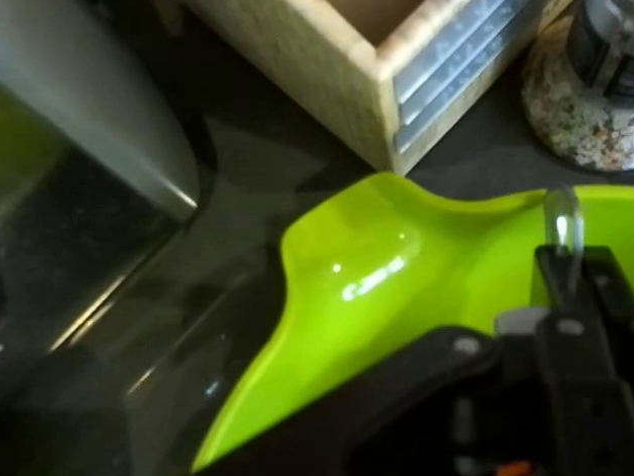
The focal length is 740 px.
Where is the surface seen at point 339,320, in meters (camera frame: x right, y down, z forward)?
(0.006, 0.021, 0.192)

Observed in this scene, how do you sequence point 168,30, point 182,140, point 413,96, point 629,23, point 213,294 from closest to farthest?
1. point 629,23
2. point 413,96
3. point 182,140
4. point 213,294
5. point 168,30

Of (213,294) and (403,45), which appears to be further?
(213,294)

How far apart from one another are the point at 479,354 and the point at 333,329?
3.11 inches

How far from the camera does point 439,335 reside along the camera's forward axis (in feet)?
0.395

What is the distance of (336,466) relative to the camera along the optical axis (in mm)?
93

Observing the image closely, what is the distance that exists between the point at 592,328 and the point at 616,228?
2.19 inches

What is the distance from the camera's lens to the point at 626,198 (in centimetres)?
16.4

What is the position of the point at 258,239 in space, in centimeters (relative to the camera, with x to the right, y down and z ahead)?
(-2.0, 0.0, 26.5)

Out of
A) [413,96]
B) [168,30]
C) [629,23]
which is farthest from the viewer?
[168,30]

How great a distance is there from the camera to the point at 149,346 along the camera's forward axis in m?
0.263

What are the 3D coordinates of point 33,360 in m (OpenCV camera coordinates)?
(-0.077, 0.034, 0.223)

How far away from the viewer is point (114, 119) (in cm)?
18.7

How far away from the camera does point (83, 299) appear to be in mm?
218

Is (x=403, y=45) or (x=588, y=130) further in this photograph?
(x=588, y=130)

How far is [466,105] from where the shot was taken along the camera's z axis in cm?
24.7

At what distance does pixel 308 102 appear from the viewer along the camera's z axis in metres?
0.259

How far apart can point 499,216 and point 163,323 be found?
0.436 ft

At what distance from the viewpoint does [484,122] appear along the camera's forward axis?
10.29 inches

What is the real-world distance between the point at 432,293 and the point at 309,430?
97mm

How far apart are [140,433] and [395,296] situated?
10.9 cm

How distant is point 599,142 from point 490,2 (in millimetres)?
73

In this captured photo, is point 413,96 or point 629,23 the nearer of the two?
point 629,23
